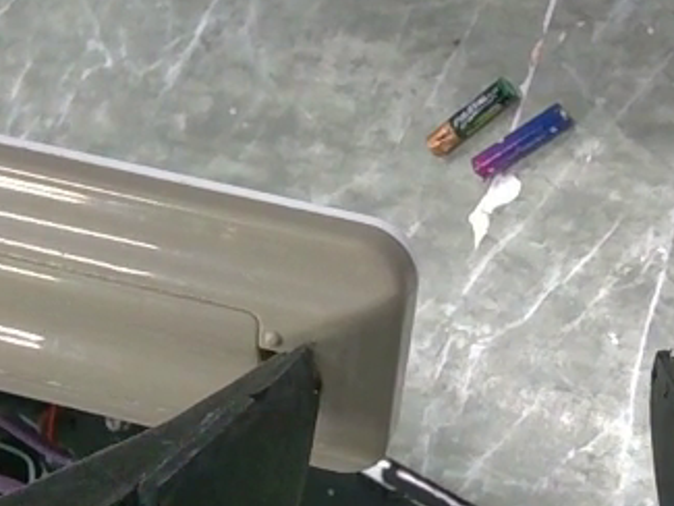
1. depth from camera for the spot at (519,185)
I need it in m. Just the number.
0.358
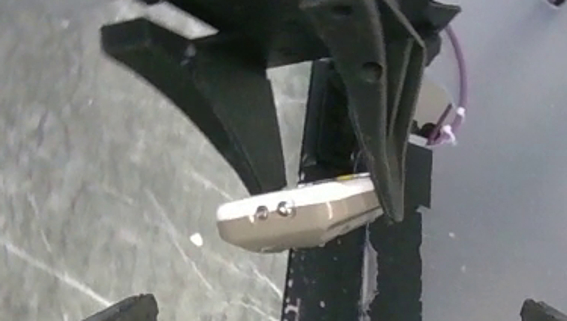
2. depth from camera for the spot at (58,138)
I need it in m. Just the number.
0.519
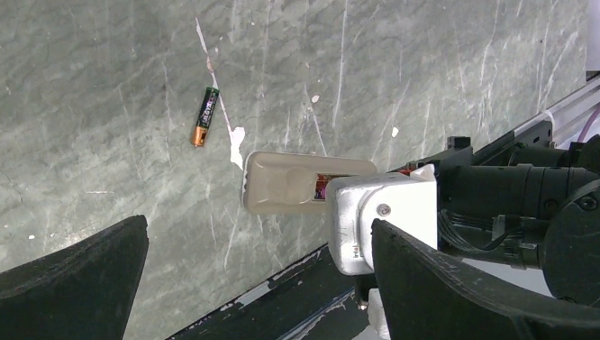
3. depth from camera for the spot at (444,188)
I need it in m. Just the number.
0.224
